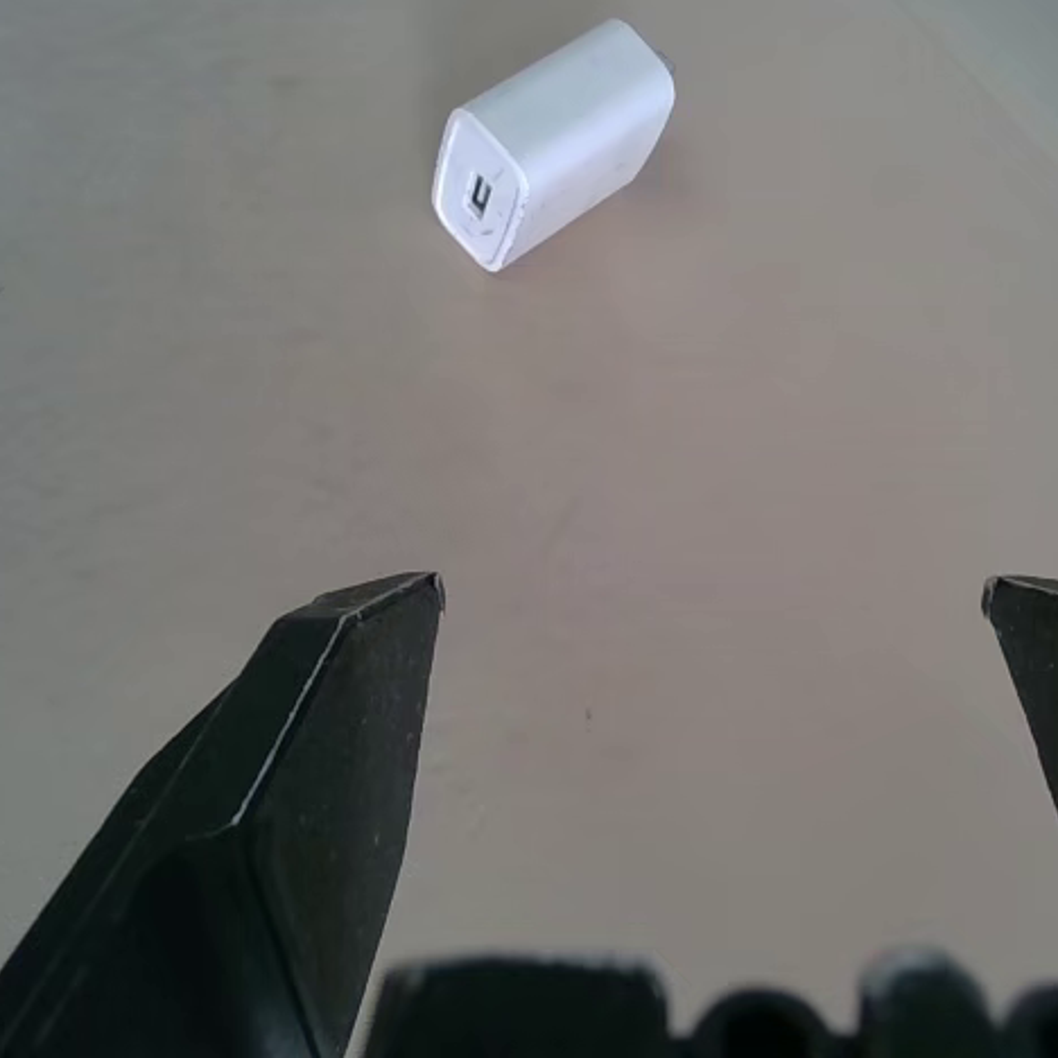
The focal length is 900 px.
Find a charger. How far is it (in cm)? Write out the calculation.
Location: (550, 143)
Opposite edges: (439, 217), (664, 61)
Size in the image = sqrt((664 - 439)^2 + (217 - 61)^2) = 274 px
Real size: about 5.7 cm
Distance = focal length * real size / size in the image = 900 * 5.7 / 274 = 18.7 cm
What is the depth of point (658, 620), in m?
0.19
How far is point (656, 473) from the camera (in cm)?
20.4
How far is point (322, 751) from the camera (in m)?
0.07
